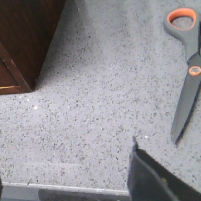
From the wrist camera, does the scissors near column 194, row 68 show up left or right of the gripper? right
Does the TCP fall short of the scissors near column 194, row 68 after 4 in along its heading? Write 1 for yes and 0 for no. 1
